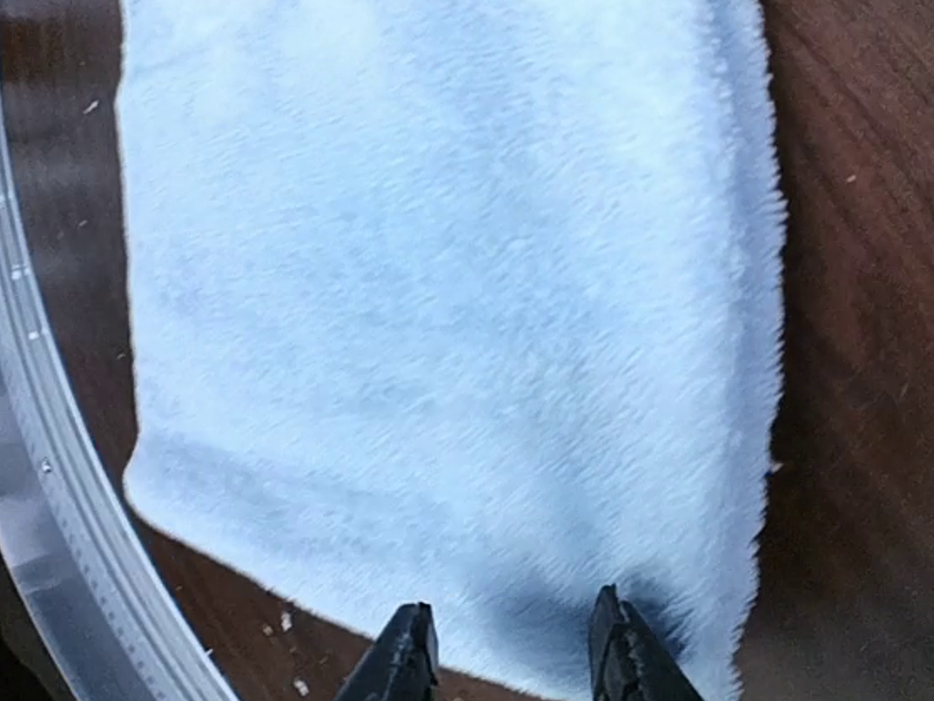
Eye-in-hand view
Input: Gripper needs to go left or right to reach the towel at [454, 208]?
Output: left
Input: How far is the towel at [454, 208] beyond where the jaws currently end, along the gripper axis, in m?
Output: 0.03 meters
Input: How should the TCP move vertically in its camera image, up or down, to point straight at the towel at [454, 208]?
Output: up
